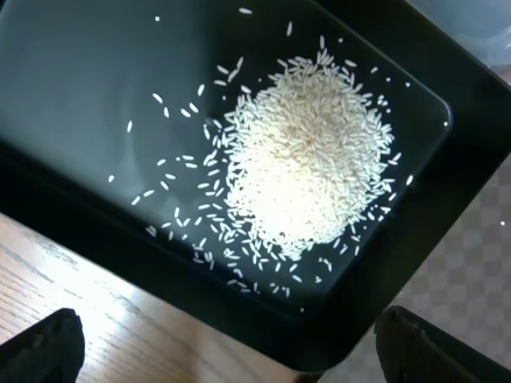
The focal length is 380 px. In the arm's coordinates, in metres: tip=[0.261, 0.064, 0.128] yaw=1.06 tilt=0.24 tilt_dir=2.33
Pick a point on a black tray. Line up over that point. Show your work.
Black tray: pixel (16, 134)
Spot straight below the gripper: (209, 200)
Offset right in the picture ≈ -0.108 m
Offset up in the picture ≈ 0.039 m
Picture right, in the arm's axes = (cos(yaw), sin(yaw)) = (cos(1.06), sin(1.06)) = (0.489, 0.872)
Picture up, in the arm's axes = (-sin(yaw), cos(yaw)) = (-0.872, 0.489)
Move = offset right * picture right + offset up * picture up = -0.108 * (0.489, 0.872) + 0.039 * (-0.872, 0.489) = (-0.087, -0.075) m
Target = tip + move = (0.261, 0.064) + (-0.087, -0.075) = (0.174, -0.011) m
Length of the move = sqrt((-0.087)^2 + (-0.075)^2) = 0.115 m
Lined up to begin with (within 0.02 m)? 0.115 >= 0.02, so no
